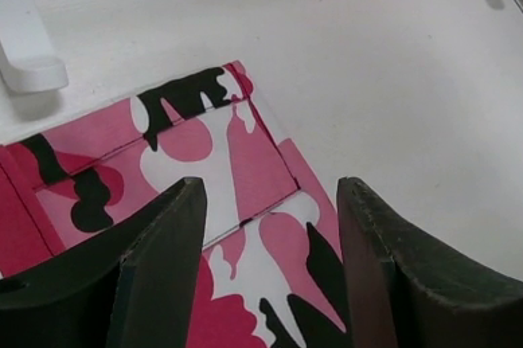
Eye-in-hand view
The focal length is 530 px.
(1) Should you shift left or right to be lined up with the trousers located at 199,128?
Solution: left
(2) How much reach is still needed along the approach axis to get level with the trousers located at 199,128?
Solution: 0.125 meters
